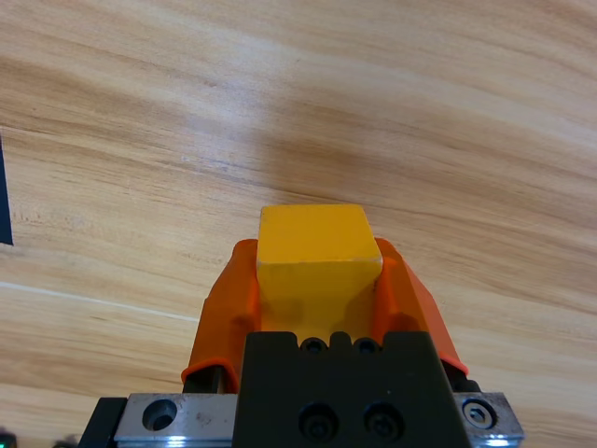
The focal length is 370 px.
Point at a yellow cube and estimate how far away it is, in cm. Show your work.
Pixel: (316, 257)
Edge pixels: (256, 276), (381, 269)
Size in pixels = √((381 - 256)² + (276 - 269)²) = 125 px
Actual size ≈ 4.0 cm
Depth = focal length × actual size / size in pixels = 370 × 4.0 / 125 = 11.8 cm
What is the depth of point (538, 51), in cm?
15.6
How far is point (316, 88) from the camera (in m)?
0.163
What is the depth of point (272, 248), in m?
0.121
